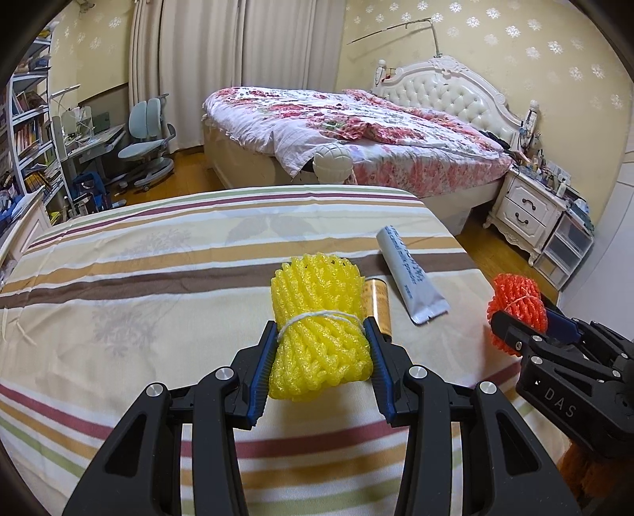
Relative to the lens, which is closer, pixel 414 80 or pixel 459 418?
pixel 459 418

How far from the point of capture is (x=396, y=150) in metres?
0.658

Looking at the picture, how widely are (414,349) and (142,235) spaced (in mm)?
320

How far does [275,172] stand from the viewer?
743 mm

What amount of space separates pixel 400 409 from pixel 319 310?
0.053 m

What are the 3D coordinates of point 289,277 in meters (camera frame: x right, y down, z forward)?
(-0.015, 0.005, 0.116)

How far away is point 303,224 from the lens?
27.4 centimetres

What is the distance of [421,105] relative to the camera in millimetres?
1921

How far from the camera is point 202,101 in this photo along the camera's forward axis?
6.228 feet

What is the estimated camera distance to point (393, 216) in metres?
0.312

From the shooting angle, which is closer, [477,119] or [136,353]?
[136,353]

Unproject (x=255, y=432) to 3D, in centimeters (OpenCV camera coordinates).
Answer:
(-3.9, 10.0, 11.8)

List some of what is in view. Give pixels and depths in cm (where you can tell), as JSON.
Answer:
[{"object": "striped table", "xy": [139, 278], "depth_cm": 19.3}, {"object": "desk chair", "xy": [147, 147], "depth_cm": 149.6}, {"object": "white nightstand", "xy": [527, 206]}, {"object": "flowered bed", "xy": [357, 131], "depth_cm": 60.3}]

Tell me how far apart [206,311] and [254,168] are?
0.894 metres

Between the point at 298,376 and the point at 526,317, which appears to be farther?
the point at 526,317

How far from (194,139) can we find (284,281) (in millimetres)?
2840

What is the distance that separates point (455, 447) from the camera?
11.1cm

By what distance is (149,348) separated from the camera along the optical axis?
14.6 cm
